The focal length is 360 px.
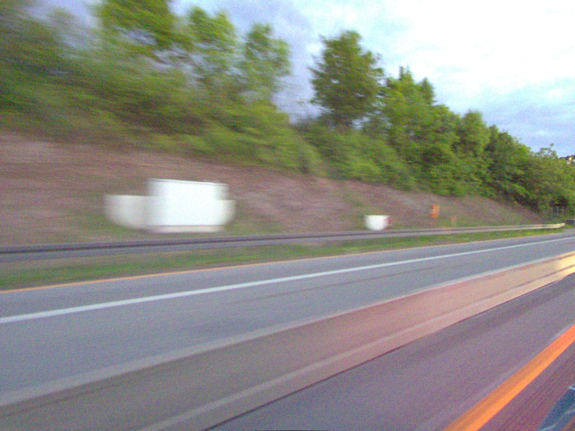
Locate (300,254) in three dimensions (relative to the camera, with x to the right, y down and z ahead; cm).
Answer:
(42, 124, 1184)

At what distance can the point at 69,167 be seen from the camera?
14.8 m

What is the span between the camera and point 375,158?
98.9 ft

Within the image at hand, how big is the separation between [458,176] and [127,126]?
31100 mm

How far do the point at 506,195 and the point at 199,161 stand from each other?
4205 cm

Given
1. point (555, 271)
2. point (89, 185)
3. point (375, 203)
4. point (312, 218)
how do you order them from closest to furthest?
point (555, 271) < point (89, 185) < point (312, 218) < point (375, 203)

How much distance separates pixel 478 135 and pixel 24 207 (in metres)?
38.9

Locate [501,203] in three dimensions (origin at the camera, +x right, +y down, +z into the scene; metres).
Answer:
(24.53, -1.28, 40.40)

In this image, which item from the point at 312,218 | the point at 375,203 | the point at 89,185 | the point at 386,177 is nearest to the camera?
the point at 89,185

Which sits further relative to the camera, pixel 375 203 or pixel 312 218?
pixel 375 203

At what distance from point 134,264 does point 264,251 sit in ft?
12.4

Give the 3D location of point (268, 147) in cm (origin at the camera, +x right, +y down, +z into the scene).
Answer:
(-133, -453, 2481)

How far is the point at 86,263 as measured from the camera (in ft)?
33.4

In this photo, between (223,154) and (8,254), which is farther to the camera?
(223,154)

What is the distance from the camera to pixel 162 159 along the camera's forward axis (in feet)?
59.5

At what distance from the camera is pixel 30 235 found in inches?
424

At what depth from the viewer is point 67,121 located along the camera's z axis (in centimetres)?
1754

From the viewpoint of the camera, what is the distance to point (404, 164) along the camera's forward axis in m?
30.3

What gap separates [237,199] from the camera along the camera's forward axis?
17760mm

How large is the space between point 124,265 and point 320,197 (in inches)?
559

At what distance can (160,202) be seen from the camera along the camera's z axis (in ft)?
42.9

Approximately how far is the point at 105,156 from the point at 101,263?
26.3 ft
